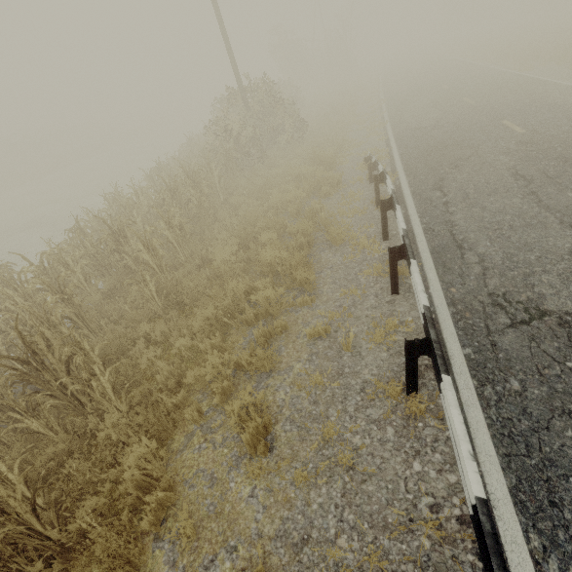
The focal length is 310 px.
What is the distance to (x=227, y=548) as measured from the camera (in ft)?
10.1

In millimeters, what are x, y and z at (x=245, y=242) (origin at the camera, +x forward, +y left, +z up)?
(8781, 1150, 1219)

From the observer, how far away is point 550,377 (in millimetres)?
3455

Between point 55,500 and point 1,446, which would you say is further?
point 1,446

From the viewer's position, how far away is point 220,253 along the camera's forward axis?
7.64m

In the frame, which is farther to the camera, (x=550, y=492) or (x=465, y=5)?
(x=465, y=5)

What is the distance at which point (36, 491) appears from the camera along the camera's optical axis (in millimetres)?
3315

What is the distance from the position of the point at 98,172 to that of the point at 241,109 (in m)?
24.8

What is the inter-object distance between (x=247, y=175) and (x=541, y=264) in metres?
12.0

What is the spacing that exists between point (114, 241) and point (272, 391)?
6.04m

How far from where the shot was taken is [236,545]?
10.1ft

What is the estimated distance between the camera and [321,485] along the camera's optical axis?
3.33m

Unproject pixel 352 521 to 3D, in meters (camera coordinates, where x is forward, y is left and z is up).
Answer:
(3.00, -0.65, -2.31)

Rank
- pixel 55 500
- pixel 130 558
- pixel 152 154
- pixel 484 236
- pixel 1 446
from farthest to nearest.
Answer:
pixel 152 154 → pixel 484 236 → pixel 1 446 → pixel 55 500 → pixel 130 558

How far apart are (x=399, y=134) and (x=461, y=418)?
13629 mm

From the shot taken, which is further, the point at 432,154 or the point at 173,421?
the point at 432,154

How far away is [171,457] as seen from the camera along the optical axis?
4.13 m

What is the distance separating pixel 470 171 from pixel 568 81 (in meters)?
11.4

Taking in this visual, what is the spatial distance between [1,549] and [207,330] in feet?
11.3

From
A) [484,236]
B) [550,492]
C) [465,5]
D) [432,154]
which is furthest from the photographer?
[465,5]

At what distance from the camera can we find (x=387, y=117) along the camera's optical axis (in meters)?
17.0

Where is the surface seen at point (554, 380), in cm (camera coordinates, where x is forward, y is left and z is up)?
(342, -296, -105)

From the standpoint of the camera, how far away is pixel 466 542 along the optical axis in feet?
8.67
